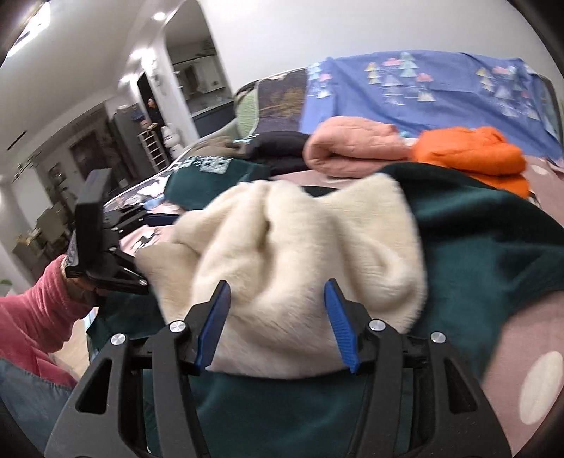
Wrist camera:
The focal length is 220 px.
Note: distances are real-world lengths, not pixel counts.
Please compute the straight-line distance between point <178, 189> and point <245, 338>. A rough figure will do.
52cm
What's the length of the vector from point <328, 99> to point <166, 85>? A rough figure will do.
277cm
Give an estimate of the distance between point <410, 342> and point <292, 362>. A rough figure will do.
9cm
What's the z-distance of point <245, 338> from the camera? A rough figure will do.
13cm
